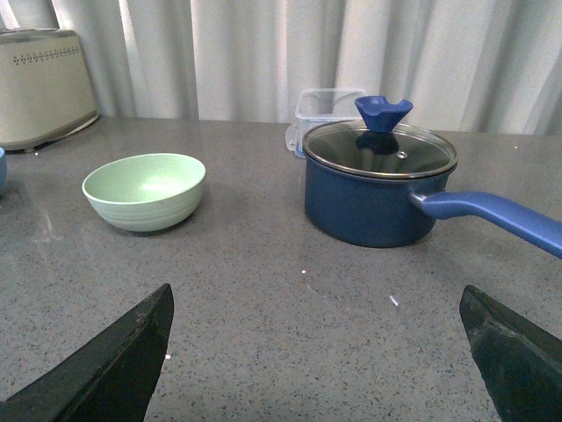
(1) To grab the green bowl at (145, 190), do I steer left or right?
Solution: left
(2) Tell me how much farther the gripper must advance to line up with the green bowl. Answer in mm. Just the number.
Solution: 341
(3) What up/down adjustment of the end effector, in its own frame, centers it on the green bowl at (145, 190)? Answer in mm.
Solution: down: 133
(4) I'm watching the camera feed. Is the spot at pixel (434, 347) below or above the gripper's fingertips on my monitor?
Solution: below
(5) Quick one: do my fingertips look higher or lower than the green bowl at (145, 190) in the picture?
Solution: lower
